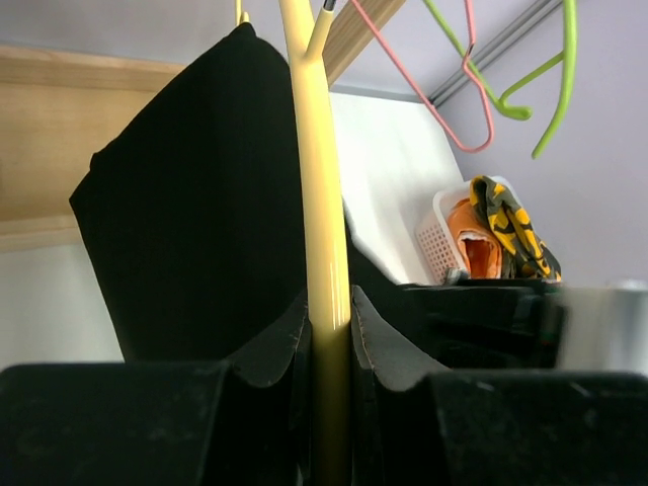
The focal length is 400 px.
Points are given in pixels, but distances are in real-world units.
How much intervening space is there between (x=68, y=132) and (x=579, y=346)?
1.957 ft

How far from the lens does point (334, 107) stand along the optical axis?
2.601ft

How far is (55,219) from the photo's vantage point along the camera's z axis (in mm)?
434

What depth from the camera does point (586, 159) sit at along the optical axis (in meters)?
0.758

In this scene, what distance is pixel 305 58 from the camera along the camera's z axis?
0.403ft

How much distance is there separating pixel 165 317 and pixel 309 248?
149 millimetres

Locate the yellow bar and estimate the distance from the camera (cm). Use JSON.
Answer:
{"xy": [326, 233], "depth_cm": 11.1}

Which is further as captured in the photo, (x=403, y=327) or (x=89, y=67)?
(x=89, y=67)

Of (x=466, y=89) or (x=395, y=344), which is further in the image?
(x=466, y=89)

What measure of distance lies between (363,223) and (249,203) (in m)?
0.529

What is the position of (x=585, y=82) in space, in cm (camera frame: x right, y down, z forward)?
(48.8, -30.6, 74.3)

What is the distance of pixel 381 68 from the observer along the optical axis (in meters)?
0.833

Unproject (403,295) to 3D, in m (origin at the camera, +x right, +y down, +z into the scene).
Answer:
(0.042, 0.029, 0.222)

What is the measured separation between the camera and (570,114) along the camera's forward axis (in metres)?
0.771

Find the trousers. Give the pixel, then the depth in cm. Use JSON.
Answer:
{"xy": [193, 224], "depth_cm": 22.1}

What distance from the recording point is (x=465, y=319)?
20.1 cm

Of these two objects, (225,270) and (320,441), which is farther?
(225,270)

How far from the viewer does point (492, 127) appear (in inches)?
34.14

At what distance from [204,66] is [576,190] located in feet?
2.590
